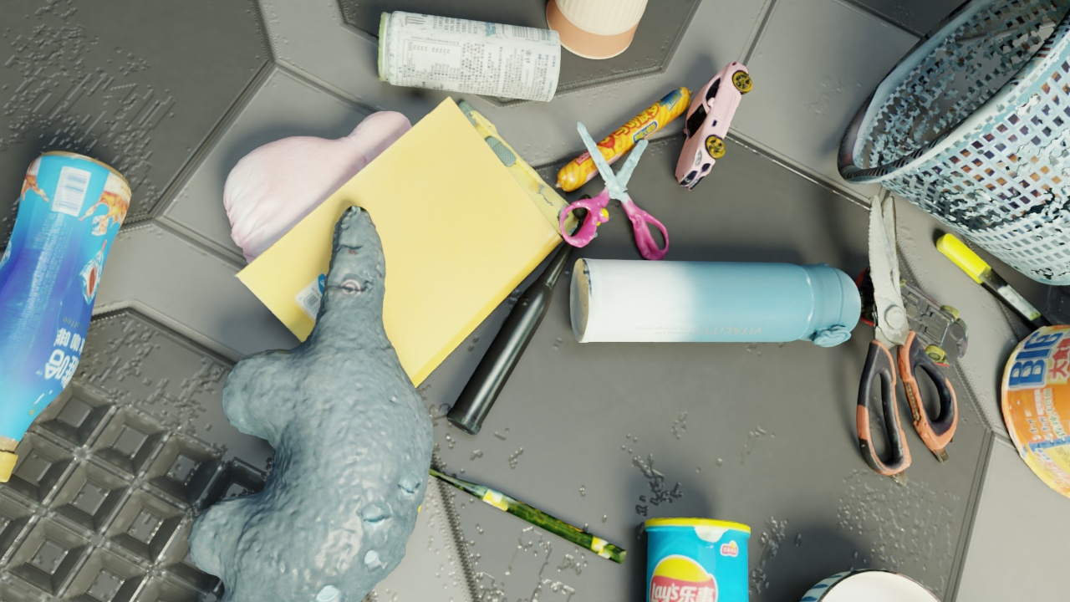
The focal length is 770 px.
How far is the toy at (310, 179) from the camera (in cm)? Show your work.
Opposite edges: (237, 245), (397, 111)
Real size parallel to the image plane ≈ 15.7 cm
Size in the image = √((397 - 237)² + (245 - 111)²) = 209 px
Depth = focal length · real size / size in the image = 770 · 15.7 / 209 = 57.8 cm
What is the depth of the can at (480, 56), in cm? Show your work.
Opposite edges: (377, 46), (559, 68)
Real size parallel to the image plane ≈ 15.2 cm
Size in the image = √((559 - 377)² + (68 - 46)²) = 183 px
Depth = focal length · real size / size in the image = 770 · 15.2 / 183 = 64.0 cm
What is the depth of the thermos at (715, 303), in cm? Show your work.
Opposite edges: (568, 299), (861, 307)
Real size parallel to the image plane ≈ 22.6 cm
Size in the image = √((861 - 568)² + (307 - 299)²) = 293 px
Depth = focal length · real size / size in the image = 770 · 22.6 / 293 = 59.4 cm
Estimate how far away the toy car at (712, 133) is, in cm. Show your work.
Opposite edges: (734, 62), (683, 187)
Real size parallel to the image plane ≈ 11.5 cm
Size in the image = √((734 - 683)² + (187 - 62)²) = 135 px
Depth = focal length · real size / size in the image = 770 · 11.5 / 135 = 65.6 cm
